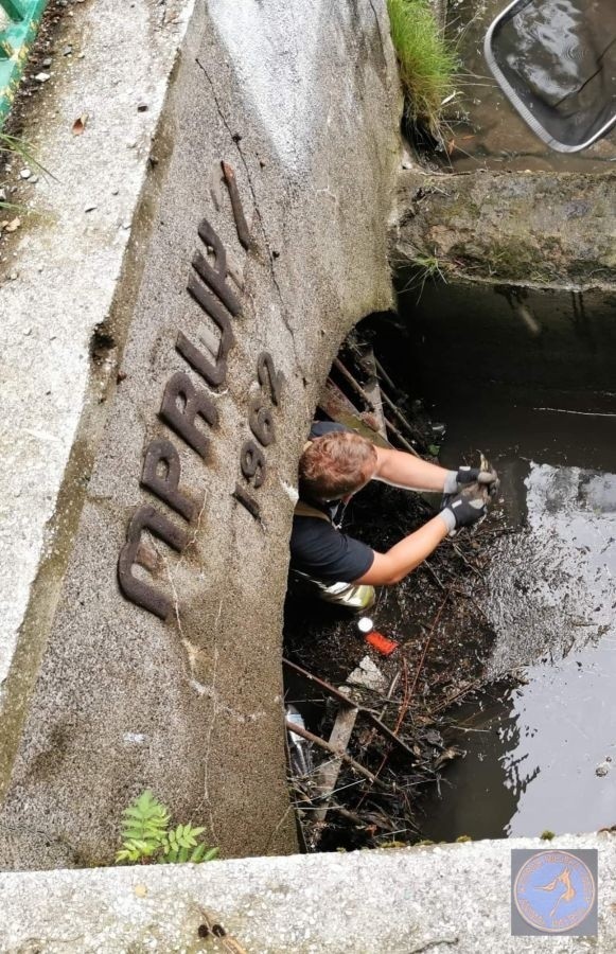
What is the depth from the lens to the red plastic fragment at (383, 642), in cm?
343.2
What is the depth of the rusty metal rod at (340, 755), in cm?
286.5
